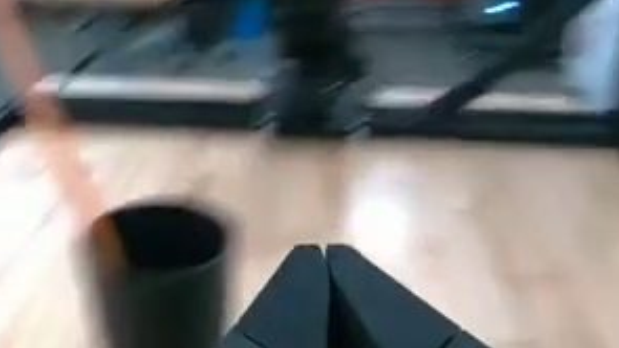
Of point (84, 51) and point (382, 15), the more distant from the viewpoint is point (382, 15).
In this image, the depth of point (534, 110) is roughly 0.8m.
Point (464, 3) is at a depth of 4.3m.
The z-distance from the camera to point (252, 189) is 0.7m.
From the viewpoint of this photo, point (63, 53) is 3.6m away.
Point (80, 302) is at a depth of 0.5m.
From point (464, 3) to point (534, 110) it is 3.6m.
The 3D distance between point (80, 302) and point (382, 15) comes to 4.1m.
